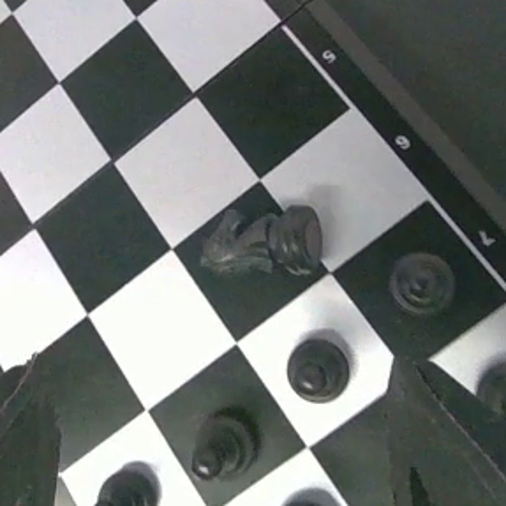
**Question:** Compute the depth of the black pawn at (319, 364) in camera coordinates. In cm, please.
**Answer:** Approximately 16.9cm

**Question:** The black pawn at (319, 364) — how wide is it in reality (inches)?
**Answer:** Approximately 0.6in

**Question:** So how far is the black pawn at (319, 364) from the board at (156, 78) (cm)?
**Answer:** Approximately 9.3cm

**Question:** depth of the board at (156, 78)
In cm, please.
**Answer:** Approximately 20.6cm

